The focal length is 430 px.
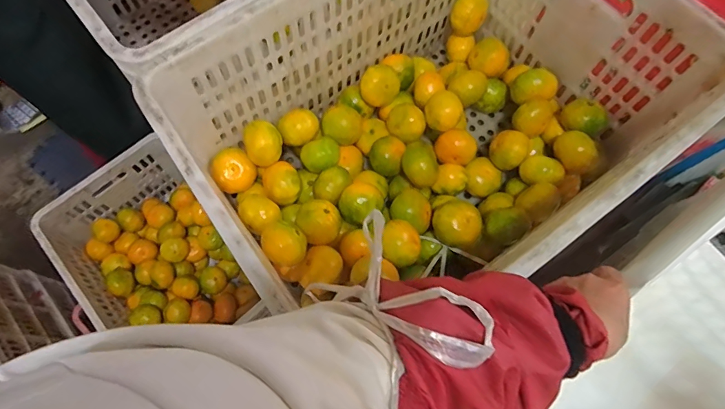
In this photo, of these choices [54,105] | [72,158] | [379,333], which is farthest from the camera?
[72,158]

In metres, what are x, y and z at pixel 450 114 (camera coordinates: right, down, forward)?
(0.138, -0.142, 0.689)

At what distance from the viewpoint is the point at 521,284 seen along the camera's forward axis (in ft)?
1.12

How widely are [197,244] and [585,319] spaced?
3.200ft

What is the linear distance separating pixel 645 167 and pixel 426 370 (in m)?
0.34

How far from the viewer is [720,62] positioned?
0.54 m

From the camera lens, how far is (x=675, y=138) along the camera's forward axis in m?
0.47

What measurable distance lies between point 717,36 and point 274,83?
553 millimetres

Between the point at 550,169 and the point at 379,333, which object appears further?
the point at 550,169

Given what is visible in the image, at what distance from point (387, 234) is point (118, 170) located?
73.8cm

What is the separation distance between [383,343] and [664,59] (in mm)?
577

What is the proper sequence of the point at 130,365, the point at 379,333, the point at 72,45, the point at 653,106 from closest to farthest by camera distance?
the point at 130,365
the point at 379,333
the point at 653,106
the point at 72,45

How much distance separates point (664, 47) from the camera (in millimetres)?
588

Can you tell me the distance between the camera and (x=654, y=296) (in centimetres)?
61.7

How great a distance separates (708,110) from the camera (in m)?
0.48

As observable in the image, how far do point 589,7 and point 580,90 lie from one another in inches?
5.27

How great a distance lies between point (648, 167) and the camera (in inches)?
17.81

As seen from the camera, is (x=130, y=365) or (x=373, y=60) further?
(x=373, y=60)

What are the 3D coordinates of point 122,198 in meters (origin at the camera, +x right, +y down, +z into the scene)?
(-0.628, -0.014, 1.084)

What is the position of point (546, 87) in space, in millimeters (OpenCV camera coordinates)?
(299, -191, 720)

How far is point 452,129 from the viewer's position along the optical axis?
2.357 feet

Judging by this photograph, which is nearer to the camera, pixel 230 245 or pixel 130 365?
pixel 130 365

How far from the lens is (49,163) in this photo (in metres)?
1.59
